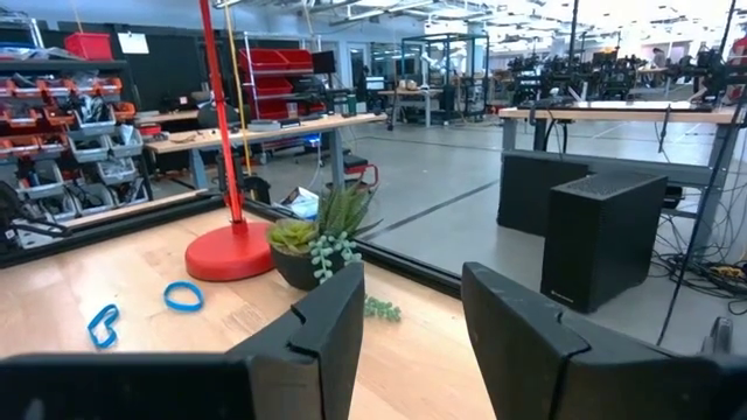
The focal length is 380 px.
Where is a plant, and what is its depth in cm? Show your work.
Location: (292, 233)
Endpoints: (267, 237), (315, 237)
Apparent size = 315 - 267 = 48 px
Physical size ~ 5.7 cm
Depth = focal length * physical size / apparent size = 380 * 5.7 / 48 = 45.1 cm
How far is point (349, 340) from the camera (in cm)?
8.0
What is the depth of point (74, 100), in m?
1.813
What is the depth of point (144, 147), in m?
2.094
